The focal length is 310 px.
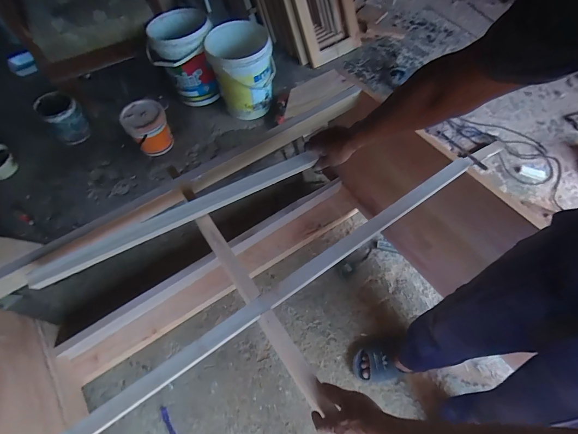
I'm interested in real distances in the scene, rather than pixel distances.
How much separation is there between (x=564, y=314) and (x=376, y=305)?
30.71 inches

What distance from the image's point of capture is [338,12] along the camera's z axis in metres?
2.080

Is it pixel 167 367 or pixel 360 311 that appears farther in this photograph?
pixel 360 311

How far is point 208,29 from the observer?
1490 millimetres

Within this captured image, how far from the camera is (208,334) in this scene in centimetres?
57.7

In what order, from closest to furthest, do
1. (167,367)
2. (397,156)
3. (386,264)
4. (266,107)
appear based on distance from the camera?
(167,367) < (397,156) < (386,264) < (266,107)

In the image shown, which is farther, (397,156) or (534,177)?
(534,177)

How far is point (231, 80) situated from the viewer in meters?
1.426

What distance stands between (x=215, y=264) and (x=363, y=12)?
7.021ft

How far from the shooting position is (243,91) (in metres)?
1.511

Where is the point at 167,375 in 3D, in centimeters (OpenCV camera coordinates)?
(-21.6, 28.1, 54.6)

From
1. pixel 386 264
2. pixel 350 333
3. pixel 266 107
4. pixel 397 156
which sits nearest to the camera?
pixel 397 156

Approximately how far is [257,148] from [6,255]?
0.600m

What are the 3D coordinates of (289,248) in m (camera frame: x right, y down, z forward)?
(0.003, 0.130, 1.253)

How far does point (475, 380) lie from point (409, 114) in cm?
100.3

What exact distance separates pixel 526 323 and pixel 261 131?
1.389 meters

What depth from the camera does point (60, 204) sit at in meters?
1.360

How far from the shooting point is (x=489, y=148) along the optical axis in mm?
1539

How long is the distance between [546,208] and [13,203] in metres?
2.353

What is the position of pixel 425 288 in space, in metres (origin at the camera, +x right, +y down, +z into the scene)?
(0.535, 0.279, 1.209)

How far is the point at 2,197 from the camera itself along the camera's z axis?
52.60 inches

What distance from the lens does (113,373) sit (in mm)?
1052
